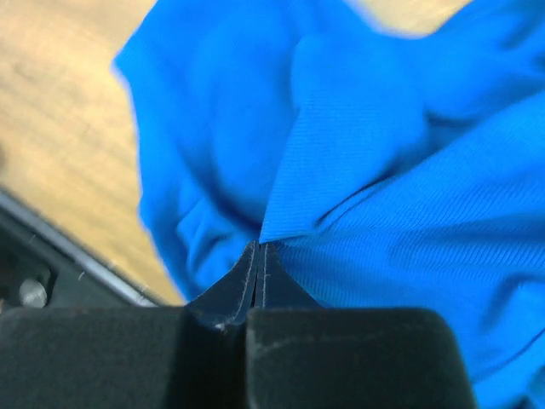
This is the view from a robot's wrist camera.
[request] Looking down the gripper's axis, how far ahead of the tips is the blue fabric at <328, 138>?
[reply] Close to 1.4in.
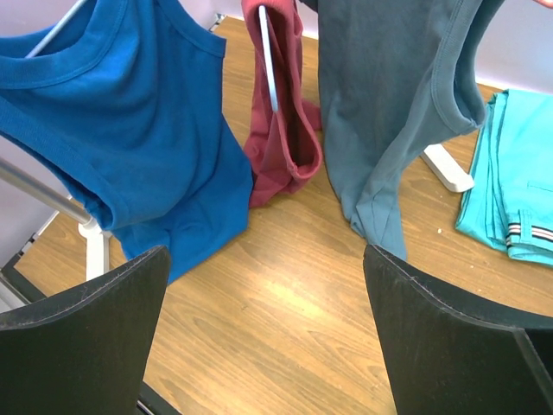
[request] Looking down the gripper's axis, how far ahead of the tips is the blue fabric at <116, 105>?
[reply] Close to 8.5in.
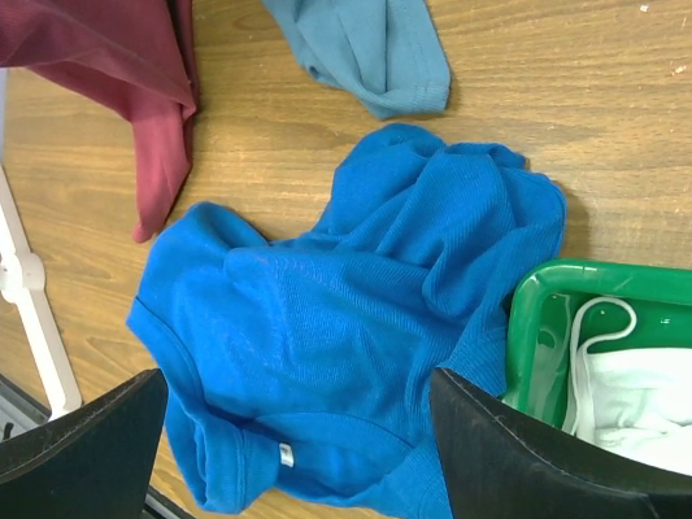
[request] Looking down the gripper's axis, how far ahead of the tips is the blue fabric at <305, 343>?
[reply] Close to 3.7in.
